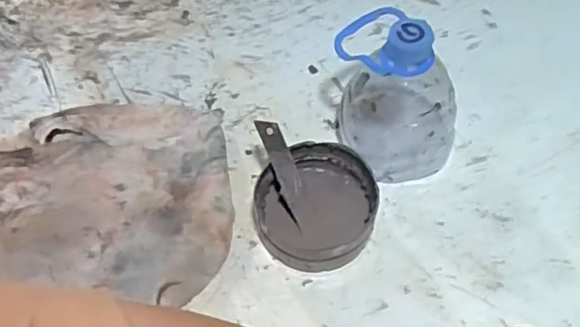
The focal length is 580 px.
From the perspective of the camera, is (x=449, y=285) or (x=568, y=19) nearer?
(x=449, y=285)

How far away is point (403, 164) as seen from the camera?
0.49 metres

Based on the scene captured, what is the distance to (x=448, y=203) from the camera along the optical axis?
473 mm

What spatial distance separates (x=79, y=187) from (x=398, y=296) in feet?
0.86

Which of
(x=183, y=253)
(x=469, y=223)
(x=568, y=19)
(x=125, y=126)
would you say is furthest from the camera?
(x=568, y=19)

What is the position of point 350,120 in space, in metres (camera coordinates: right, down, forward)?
(0.054, -0.038, 0.510)

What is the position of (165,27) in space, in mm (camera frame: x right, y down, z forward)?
(-130, -142, 603)

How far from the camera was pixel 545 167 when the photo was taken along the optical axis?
0.49m

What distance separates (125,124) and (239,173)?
0.372ft

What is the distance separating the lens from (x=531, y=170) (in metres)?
0.49

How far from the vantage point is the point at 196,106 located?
0.54 meters

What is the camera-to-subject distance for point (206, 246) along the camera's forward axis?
426 mm

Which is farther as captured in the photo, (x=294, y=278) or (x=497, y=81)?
(x=497, y=81)

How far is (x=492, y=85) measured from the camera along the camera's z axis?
54.7cm

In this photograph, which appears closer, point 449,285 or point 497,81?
point 449,285

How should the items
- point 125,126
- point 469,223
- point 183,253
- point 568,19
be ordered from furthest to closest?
point 568,19, point 125,126, point 469,223, point 183,253

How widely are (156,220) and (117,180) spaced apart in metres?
0.05

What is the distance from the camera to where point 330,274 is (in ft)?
1.44

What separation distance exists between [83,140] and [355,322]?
0.27 metres

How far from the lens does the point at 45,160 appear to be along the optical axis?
46.0 centimetres

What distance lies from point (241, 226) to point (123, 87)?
0.20 metres

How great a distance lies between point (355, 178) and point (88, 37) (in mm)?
323

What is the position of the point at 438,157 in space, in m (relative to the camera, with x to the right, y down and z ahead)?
(0.127, -0.005, 0.493)
